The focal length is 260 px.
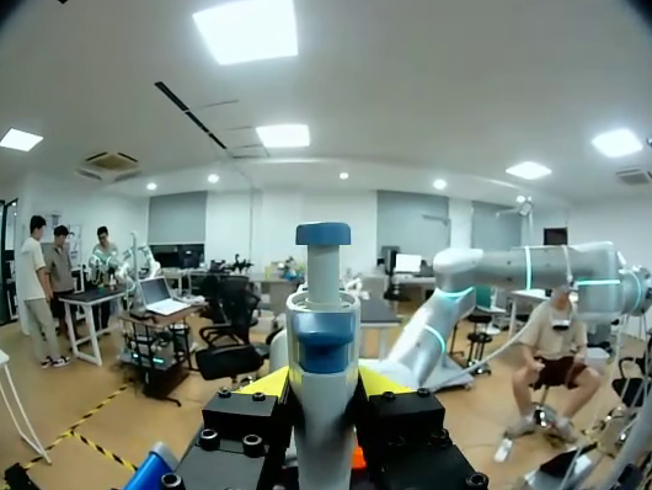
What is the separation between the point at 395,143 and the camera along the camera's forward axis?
3.178 m

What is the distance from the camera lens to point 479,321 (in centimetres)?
242.2

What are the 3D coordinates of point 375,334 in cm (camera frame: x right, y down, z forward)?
(69.1, 121.6, 339.9)

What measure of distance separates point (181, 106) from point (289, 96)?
3.435ft

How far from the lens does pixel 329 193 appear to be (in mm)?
5351

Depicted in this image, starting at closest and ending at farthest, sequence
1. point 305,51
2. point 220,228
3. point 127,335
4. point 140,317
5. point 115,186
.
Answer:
point 305,51
point 140,317
point 127,335
point 115,186
point 220,228

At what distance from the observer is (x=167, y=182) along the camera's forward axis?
169.05 inches

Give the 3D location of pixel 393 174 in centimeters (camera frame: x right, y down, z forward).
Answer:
(114.5, -122.9, 428.7)

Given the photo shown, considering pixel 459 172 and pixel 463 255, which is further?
pixel 459 172

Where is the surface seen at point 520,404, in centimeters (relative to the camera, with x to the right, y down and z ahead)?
(145.1, 111.3, 124.0)

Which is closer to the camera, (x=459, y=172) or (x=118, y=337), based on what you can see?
(x=118, y=337)

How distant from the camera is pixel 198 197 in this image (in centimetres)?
526.5

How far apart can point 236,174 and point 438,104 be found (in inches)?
133.90

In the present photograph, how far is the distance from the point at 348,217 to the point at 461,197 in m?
2.798

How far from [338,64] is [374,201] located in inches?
154.00

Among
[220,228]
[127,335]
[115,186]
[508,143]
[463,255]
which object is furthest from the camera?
[220,228]

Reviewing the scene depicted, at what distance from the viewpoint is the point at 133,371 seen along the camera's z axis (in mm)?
1913

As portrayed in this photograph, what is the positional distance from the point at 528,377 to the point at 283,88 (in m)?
2.977

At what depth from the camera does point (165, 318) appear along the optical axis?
5.481ft

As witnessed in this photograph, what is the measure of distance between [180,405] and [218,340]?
135.4 cm

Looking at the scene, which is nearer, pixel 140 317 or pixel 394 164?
pixel 140 317

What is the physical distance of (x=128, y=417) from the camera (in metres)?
1.212

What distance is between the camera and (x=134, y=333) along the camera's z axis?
155.5cm
